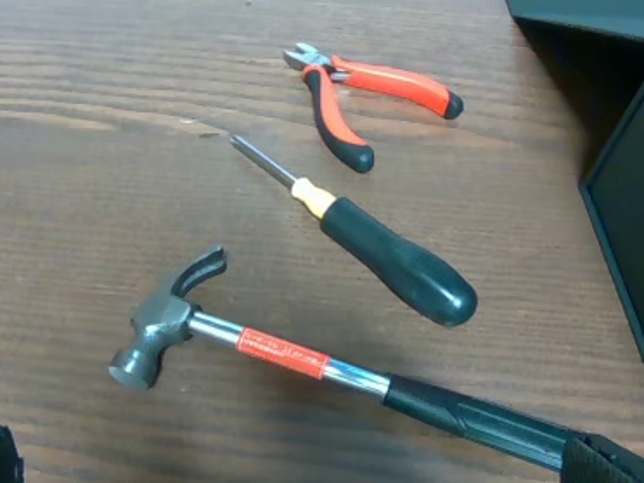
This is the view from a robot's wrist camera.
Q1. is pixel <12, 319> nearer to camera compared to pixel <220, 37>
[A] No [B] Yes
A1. B

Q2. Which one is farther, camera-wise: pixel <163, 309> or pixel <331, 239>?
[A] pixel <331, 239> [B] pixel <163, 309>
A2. A

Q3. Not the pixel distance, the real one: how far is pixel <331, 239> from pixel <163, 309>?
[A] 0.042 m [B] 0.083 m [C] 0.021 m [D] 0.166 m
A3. B

